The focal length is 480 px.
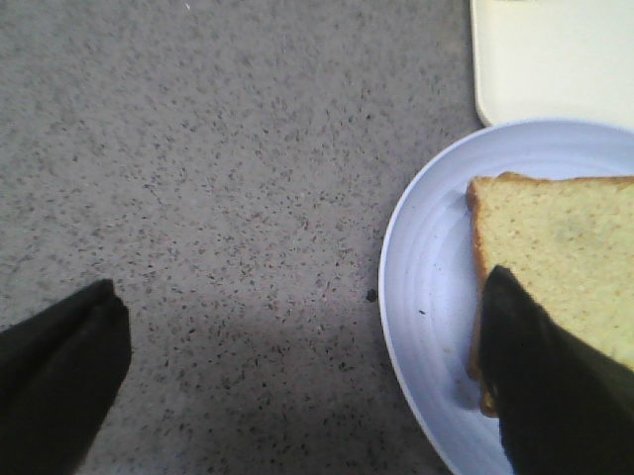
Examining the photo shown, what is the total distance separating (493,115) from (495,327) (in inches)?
9.72

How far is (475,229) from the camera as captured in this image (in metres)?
0.240

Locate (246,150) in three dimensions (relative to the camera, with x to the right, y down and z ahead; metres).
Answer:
(-0.045, -0.040, 0.302)

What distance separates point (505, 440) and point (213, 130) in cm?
25.9

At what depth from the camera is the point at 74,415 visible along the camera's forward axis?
7.8cm

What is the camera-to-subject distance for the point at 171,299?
0.255 m

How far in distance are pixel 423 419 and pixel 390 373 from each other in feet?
0.133

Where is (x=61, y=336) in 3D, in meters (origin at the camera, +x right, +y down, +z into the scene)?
(-0.039, 0.019, 0.075)

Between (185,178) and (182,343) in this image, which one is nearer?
(182,343)

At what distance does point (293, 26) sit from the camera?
1.173ft

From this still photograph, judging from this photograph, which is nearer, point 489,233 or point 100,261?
point 489,233

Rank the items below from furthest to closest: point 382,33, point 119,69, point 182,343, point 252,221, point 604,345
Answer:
point 382,33 > point 119,69 > point 252,221 > point 182,343 > point 604,345

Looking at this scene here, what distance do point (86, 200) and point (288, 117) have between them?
13.1cm

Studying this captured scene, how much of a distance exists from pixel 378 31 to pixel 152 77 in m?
0.165

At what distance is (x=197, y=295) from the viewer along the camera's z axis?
25.7cm

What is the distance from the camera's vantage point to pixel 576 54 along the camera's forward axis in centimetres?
34.9

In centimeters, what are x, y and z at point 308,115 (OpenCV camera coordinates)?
(-0.6, -6.6, 31.7)

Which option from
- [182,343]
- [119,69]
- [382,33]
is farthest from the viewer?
[382,33]

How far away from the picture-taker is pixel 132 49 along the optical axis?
34.0 cm

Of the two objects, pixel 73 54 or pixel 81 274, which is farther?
pixel 73 54

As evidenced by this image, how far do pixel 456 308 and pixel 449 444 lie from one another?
0.233 ft

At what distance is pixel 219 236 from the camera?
10.76 inches

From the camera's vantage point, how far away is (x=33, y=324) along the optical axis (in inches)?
2.93
